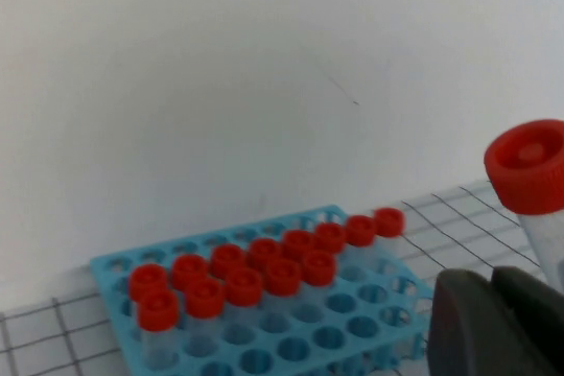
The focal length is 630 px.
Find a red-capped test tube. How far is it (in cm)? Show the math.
Pixel: (158, 308)
Edges: (141, 329), (175, 329)
Size in pixels = 175 - 141 = 34 px
Real size ≈ 2.5 cm
Depth = focal length · real size / size in pixels = 630 · 2.5 / 34 = 46.3 cm
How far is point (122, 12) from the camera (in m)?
0.530
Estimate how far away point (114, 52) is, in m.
0.542
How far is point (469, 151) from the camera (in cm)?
82.1
